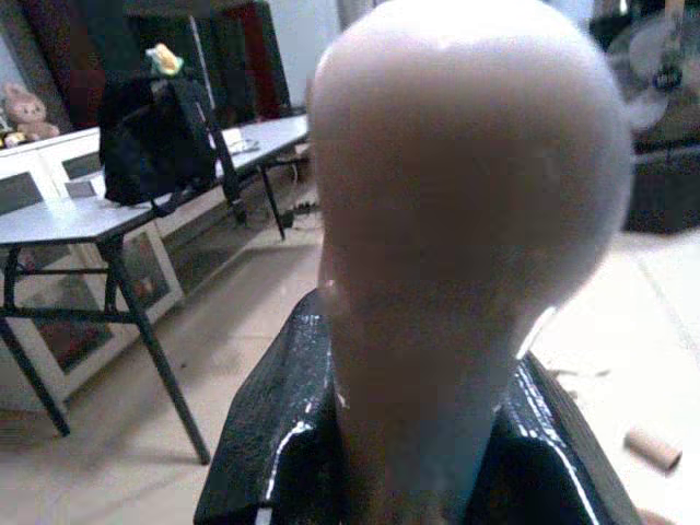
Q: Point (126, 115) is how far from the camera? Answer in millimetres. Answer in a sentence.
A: Relative to the camera, point (126, 115) sits at a depth of 969 millimetres.
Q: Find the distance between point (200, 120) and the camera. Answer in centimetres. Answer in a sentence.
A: The range from the camera to point (200, 120) is 100.3 centimetres.
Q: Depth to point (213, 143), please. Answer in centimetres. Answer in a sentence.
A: Seen from the camera, point (213, 143) lies at a depth of 105.1 centimetres.
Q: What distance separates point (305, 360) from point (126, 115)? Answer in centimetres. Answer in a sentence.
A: The 3D distance between point (305, 360) and point (126, 115) comes to 108.1 centimetres.
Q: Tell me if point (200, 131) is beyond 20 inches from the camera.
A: yes
